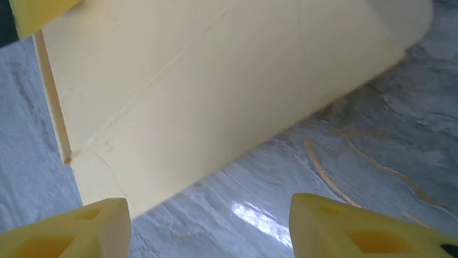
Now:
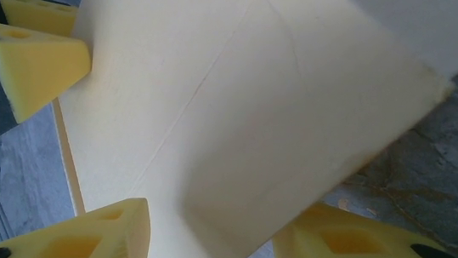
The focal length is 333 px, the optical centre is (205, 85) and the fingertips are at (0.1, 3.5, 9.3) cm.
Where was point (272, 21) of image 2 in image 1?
out of view
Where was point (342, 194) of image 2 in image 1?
[308, 135]
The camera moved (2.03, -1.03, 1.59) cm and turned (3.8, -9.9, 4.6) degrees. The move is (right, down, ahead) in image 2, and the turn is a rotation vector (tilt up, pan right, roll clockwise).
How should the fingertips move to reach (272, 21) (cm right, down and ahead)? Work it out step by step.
In image 1: out of view, so can't triangulate
Depth ≈ 7.6 cm
Right of the camera = (x - centre x) · depth / focal length = (272 - 205) · 7.6 / 333 = 1.5 cm
Down from the camera = (y - centre y) · depth / focal length = (21 - 85) · 7.6 / 333 = -1.5 cm
Offset = (right, down, depth) - fingertips = (1.5, -1.5, 7.6) - (0.1, 3.5, 9.3) = (1.4, -5.0, -1.7) cm
Between the fingers? no
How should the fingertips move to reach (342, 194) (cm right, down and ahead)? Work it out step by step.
In image 1: (308, 135)
Lens distortion: small
Corrected for the turn = (308, 135) rotated by (-3.8, 9.9, -4.6) degrees = (382, 151)
Shift in y = 151 - 194 = -43 px
Pixels from centre = 151 - 85 = 66 px
Depth = (focal length · move down - pixels from centre · move ahead) / shift = (333 · (-1.03) - 66 · 1.59) / (-43) = (-342.99 - 104.94) / (-43) = -447.93 / (-43) = 10.4 cm
Right of the camera = (x - centre x) · depth / focal length = (342 - 205) · 10.4 / 333 = 4.3 cm
Down from the camera = (y - centre y) · depth / focal length = (194 - 85) · 10.4 / 333 = 3.4 cm
Offset = (right, down, depth) - fingertips = (4.3, 3.4, 10.4) - (0.1, 3.5, 9.3) = (4.2, -0.1, 1.1) cm
Between the fingers? maybe
